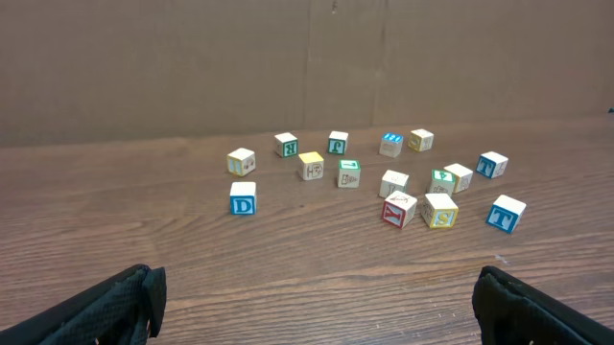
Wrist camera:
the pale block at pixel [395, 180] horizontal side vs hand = Right.
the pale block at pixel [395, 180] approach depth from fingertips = 12 inches.
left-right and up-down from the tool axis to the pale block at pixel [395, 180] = Right by 5 inches / down by 5 inches.
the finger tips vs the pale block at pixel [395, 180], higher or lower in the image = Lower.
